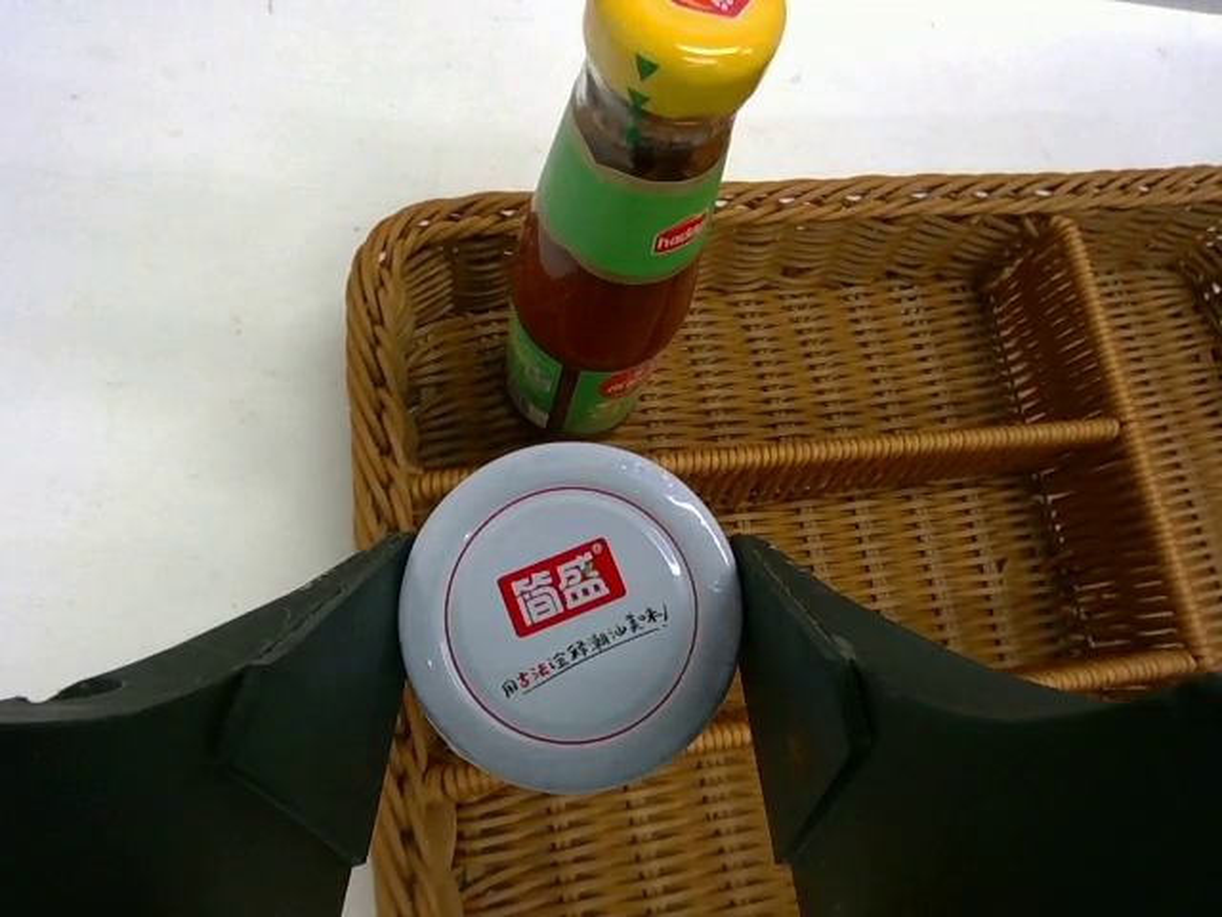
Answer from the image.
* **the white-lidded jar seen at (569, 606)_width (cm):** 5.8
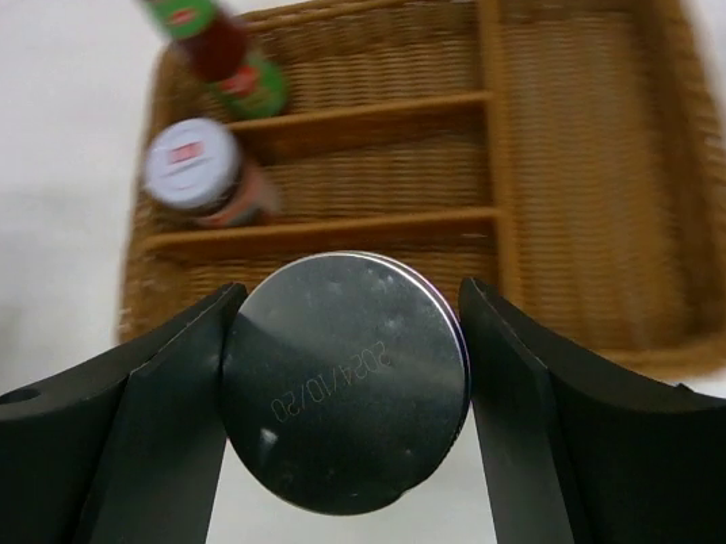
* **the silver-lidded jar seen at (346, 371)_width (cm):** 5.4
